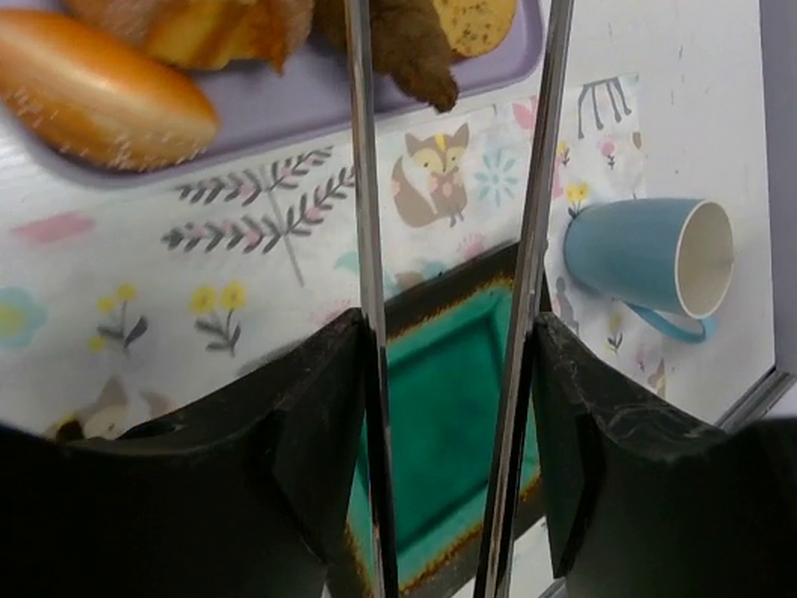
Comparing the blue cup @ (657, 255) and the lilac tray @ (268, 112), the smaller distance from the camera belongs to the lilac tray.
